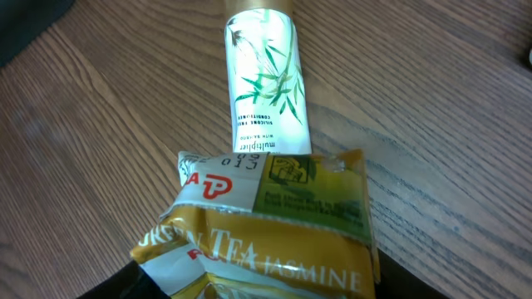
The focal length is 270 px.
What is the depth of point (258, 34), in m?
0.166
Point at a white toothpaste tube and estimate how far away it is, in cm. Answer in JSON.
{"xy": [267, 86], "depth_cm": 16.5}
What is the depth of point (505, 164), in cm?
16.1
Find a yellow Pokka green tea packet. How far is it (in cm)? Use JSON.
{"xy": [261, 235], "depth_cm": 6.0}
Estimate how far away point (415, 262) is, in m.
0.163
